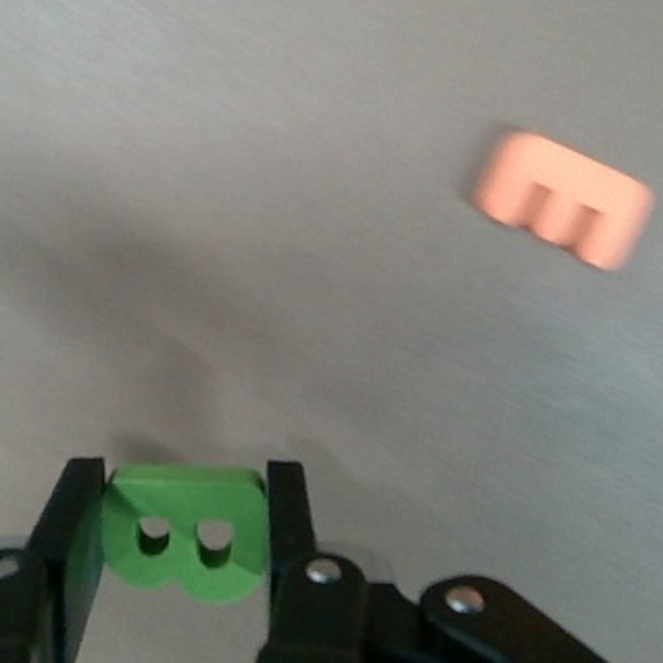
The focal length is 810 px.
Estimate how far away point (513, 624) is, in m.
0.104
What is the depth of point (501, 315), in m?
0.183
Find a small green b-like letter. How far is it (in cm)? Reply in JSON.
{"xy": [188, 528], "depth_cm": 14.5}
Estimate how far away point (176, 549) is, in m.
0.145
